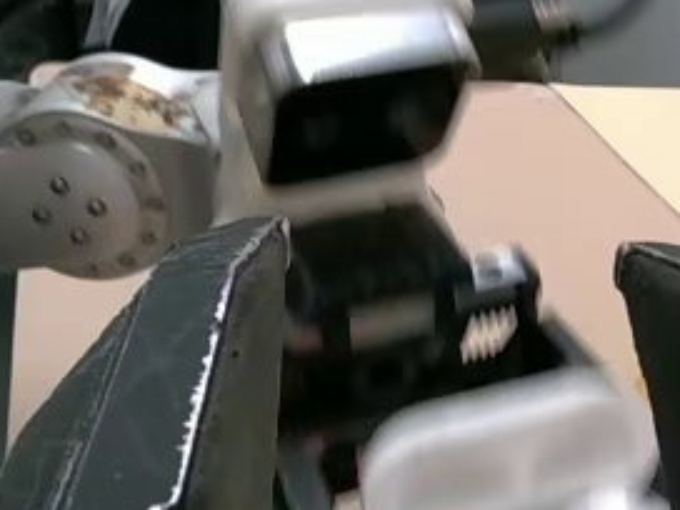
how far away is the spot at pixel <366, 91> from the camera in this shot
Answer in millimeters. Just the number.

188

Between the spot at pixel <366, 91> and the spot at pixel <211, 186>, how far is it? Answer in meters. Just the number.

0.103

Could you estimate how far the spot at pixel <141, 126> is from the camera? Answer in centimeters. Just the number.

27.8

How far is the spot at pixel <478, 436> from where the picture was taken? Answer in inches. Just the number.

6.8

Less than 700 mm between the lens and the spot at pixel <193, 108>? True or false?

True

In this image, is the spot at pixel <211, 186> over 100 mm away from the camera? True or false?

True

